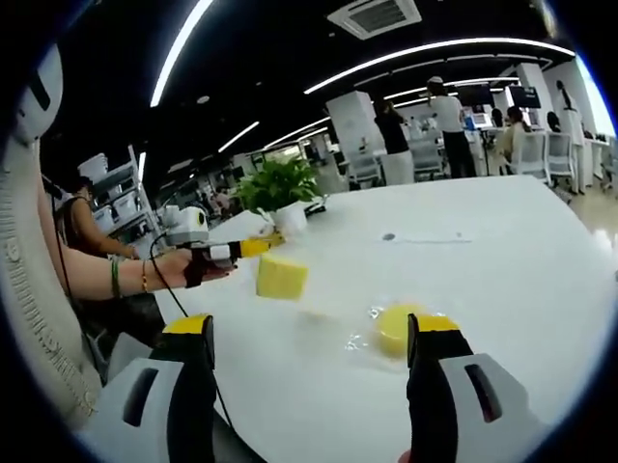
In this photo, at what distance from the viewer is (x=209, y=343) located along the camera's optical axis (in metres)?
0.084

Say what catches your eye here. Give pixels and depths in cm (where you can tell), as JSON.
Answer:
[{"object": "counter", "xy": [502, 251]}, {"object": "soft square block", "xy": [280, 275], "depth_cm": 32.7}]

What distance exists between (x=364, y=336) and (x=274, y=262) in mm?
197

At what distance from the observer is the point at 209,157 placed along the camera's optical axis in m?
5.112

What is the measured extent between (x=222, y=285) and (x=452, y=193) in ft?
3.162

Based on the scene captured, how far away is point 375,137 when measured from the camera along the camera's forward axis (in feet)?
15.850

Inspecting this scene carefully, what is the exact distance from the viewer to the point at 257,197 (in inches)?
32.55

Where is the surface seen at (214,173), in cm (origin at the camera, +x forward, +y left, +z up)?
(527.3, 276.5, 159.1)

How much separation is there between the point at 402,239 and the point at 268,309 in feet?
1.317

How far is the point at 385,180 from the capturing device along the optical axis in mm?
3210

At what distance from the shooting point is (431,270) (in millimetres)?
377

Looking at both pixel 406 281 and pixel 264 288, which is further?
pixel 406 281

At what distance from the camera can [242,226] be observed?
1.421 metres

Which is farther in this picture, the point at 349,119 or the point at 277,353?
the point at 349,119

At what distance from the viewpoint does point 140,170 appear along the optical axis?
3410 millimetres

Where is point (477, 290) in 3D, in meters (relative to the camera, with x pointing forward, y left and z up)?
(0.266, -0.304, -0.114)

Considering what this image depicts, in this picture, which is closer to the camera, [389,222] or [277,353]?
[277,353]

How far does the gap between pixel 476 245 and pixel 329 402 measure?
17.89 inches
